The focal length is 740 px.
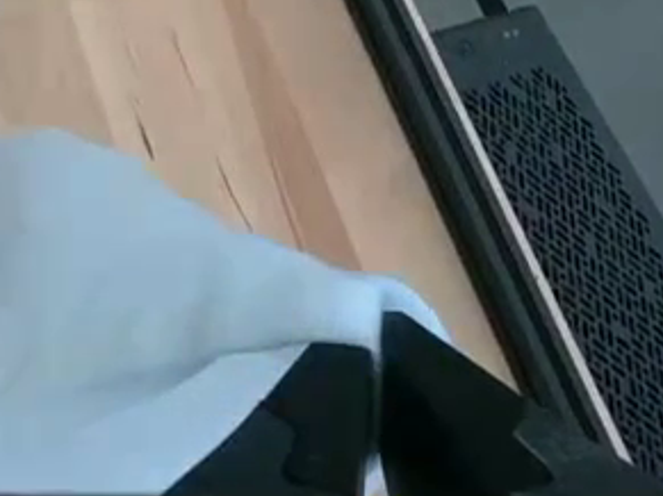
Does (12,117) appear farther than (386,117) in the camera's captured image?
No

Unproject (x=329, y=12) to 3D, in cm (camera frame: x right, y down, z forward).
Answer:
(-0.1, -12.2, 37.7)

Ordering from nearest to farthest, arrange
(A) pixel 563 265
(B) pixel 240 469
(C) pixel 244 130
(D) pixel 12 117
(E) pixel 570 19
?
(B) pixel 240 469, (D) pixel 12 117, (C) pixel 244 130, (A) pixel 563 265, (E) pixel 570 19

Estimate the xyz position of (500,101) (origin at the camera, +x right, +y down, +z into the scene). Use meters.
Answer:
(0.160, -0.140, 0.706)

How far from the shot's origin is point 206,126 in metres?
0.33

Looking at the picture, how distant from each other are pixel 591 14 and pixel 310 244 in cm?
161.7

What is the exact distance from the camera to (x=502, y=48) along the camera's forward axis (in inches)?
28.79

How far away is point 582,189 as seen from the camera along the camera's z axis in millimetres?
709

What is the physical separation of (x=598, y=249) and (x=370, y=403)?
25.94 inches

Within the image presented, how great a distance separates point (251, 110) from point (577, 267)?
43.0 centimetres

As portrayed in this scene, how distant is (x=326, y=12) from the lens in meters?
0.38

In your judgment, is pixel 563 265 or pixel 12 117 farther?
pixel 563 265

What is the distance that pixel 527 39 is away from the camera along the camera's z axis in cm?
74.9

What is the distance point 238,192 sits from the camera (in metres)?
0.32

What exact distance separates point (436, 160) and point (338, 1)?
0.10 meters

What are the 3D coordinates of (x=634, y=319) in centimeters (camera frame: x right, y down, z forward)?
(27.2, 6.4, 68.2)

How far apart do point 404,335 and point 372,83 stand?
29.4 centimetres

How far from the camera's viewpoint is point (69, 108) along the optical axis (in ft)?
1.00

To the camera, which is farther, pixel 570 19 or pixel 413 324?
pixel 570 19

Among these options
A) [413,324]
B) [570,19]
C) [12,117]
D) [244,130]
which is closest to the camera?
[413,324]

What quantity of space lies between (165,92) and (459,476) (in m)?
0.28

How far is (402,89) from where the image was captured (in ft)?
1.20

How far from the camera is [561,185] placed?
2.299 ft
